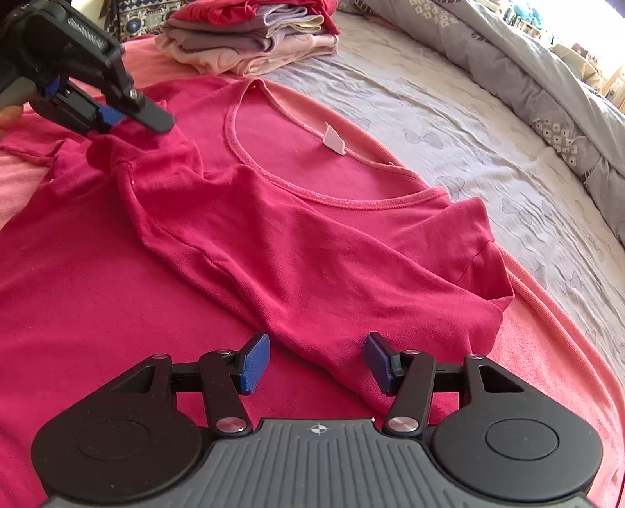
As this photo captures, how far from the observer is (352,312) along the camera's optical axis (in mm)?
159

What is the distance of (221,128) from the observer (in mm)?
258

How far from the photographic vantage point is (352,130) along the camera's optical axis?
28.4 centimetres

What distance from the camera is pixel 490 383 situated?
0.07 metres

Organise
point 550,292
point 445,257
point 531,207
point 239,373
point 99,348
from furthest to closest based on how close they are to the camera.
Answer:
point 531,207
point 550,292
point 445,257
point 99,348
point 239,373

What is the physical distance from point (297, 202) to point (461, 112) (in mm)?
390

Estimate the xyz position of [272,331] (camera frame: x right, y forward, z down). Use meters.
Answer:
(-0.026, 0.163, 0.035)

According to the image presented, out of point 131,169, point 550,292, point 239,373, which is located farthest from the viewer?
point 550,292

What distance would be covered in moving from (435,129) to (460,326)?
31.7 centimetres

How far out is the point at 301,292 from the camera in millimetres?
177

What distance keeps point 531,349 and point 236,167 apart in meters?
0.30

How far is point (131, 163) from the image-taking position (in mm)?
160

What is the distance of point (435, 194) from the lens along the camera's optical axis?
253 mm

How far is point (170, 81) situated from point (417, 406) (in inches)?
14.84

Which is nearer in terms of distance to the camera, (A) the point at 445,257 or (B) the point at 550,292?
(A) the point at 445,257

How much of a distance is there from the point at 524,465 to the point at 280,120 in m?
0.32

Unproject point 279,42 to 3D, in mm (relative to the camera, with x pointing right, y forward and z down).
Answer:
(-52, 296, -298)

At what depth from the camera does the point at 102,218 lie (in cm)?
18.0

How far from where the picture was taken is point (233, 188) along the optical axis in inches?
7.83

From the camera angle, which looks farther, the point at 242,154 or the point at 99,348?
the point at 242,154

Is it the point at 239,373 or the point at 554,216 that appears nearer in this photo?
the point at 239,373

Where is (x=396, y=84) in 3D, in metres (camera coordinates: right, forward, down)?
(0.128, 0.403, -0.305)

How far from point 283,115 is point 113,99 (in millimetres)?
196
